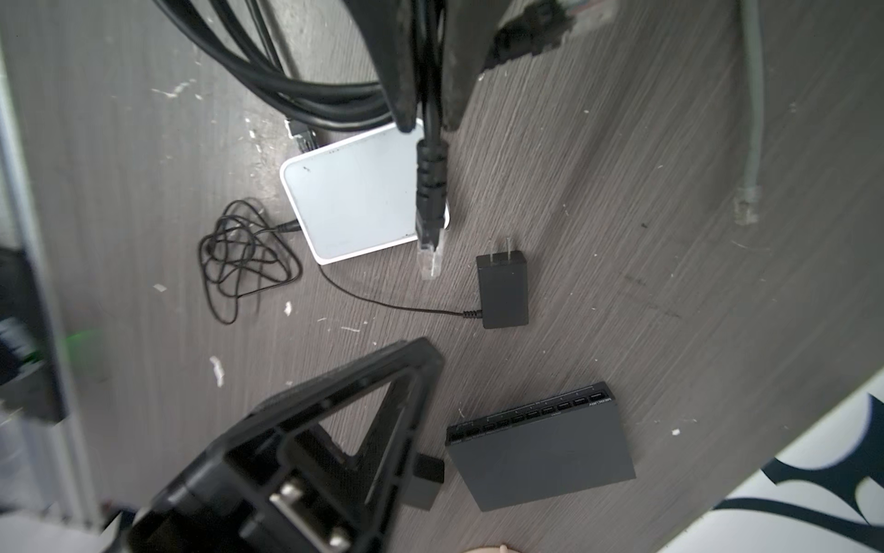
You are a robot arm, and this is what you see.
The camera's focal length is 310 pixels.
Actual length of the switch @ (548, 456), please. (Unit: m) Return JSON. {"estimate_m": 0.158}
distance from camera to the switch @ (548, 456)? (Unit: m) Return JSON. {"estimate_m": 0.296}
